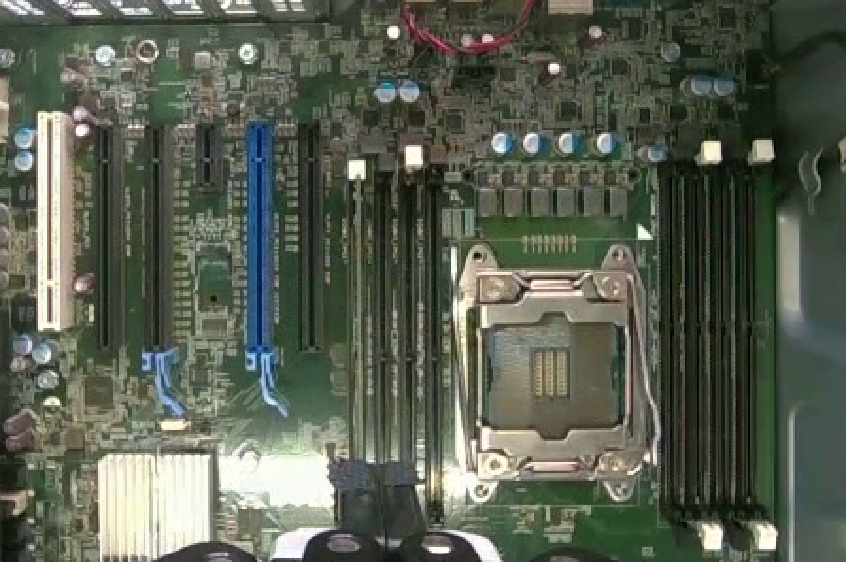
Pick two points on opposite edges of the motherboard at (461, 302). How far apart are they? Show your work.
True span ≈ 30.7 cm
Endpoints: (12, 313), (773, 296)
Apparent span = √((773 - 12)² + (313 - 296)²) = 761 px
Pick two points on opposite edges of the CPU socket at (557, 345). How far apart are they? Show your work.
True span ≈ 8.2 cm
Endpoints: (557, 270), (557, 478)
Apparent span = 478 - 270 = 208 px
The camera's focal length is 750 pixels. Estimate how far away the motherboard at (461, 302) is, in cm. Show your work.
Distance from the camera = focal length × true span / apparent span = 750 × 30.7 / 761 = 30.3 cm
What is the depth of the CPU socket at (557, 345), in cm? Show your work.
Distance from the camera = focal length × true span / apparent span = 750 × 8.2 / 208 = 29.6 cm
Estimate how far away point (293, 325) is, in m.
0.301
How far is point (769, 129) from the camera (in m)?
0.298
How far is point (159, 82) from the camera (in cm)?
30.4
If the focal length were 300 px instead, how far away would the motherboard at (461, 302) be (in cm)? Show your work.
Distance from the camera = focal length × true span / apparent span = 300 × 30.7 / 761 = 12.1 cm
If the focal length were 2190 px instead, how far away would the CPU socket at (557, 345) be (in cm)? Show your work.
Distance from the camera = focal length × true span / apparent span = 2190 × 8.2 / 208 = 86.3 cm
